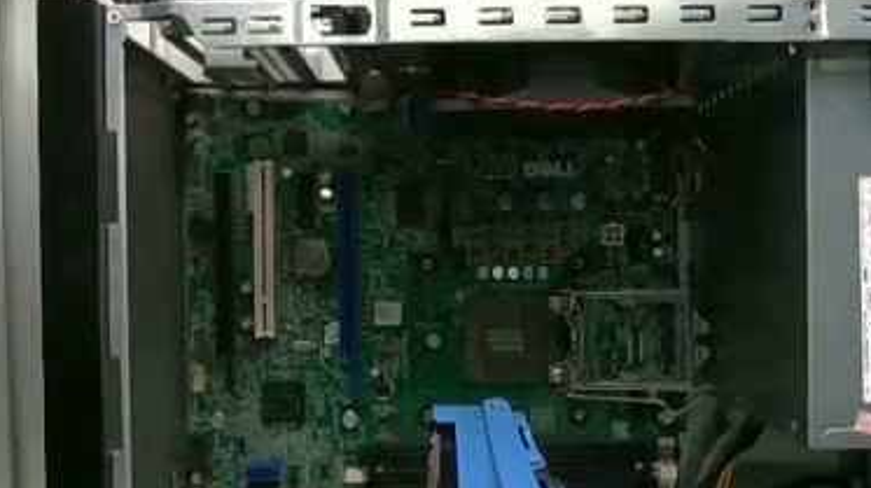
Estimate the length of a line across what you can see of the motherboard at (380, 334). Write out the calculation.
Real span ≈ 24.5 cm
Edges: (191, 336), (695, 332)
Span in the image = √((695 − 191)² + (336 − 332)²) = 504 px
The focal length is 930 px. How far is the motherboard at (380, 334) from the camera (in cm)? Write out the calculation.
Distance from the camera = focal length × real span / span in the image = 930 × 24.5 / 504 = 45.2 cm
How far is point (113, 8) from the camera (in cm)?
30.6
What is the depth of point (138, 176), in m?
0.339
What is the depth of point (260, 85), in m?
0.438
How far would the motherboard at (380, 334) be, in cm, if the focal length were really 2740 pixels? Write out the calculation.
Distance from the camera = focal length × real span / span in the image = 2740 × 24.5 / 504 = 133.2 cm
